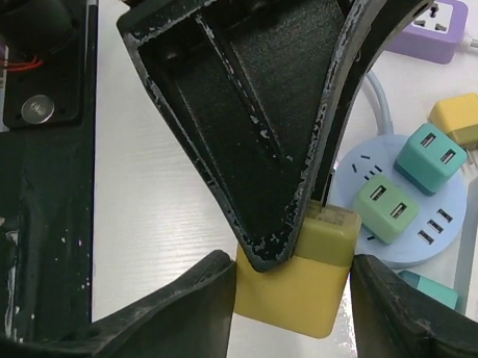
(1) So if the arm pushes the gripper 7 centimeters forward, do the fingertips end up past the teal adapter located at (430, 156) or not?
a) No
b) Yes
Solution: a
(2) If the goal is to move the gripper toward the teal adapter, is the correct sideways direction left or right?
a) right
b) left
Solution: a
